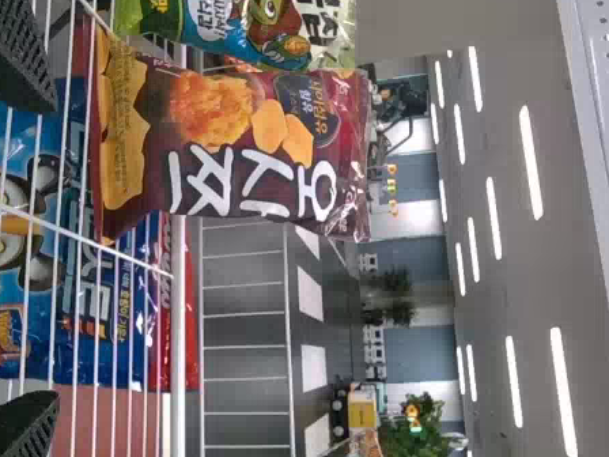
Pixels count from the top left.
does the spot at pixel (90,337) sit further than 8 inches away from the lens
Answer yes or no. yes
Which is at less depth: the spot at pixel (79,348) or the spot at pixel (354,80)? Closer: the spot at pixel (79,348)
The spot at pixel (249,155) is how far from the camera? Approximately 15 inches.
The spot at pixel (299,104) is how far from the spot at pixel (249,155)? Estimated: 3 inches.
